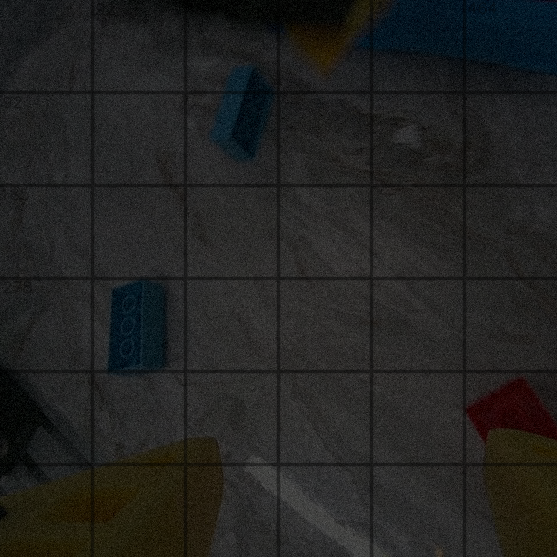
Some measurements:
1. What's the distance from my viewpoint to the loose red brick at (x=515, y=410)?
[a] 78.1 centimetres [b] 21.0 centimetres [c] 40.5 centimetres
b
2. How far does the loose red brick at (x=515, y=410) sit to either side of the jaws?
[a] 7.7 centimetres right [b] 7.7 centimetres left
a
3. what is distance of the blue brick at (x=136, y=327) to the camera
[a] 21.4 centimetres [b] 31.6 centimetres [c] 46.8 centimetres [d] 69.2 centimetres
b
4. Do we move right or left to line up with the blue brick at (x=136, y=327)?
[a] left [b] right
a
